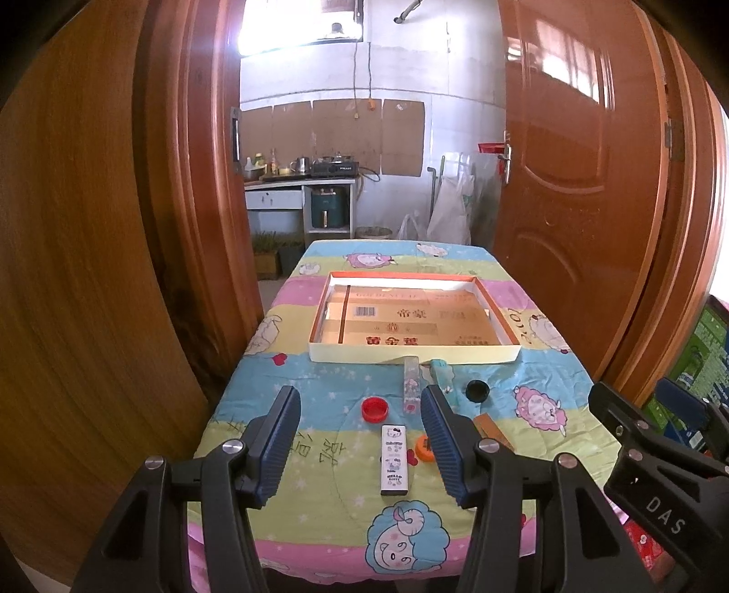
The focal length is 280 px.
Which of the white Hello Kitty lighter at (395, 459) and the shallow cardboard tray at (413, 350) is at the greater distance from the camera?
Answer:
The shallow cardboard tray
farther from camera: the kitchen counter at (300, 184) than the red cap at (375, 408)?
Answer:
Yep
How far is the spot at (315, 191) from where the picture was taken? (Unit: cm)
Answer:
179.7 cm
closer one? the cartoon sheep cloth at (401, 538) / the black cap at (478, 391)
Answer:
The cartoon sheep cloth
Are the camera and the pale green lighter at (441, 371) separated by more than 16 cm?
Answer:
Yep
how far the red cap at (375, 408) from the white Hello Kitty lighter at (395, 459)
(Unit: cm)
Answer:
7.2 cm
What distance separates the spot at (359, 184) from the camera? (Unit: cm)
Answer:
203.6 cm
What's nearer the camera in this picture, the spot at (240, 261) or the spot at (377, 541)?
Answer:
The spot at (377, 541)
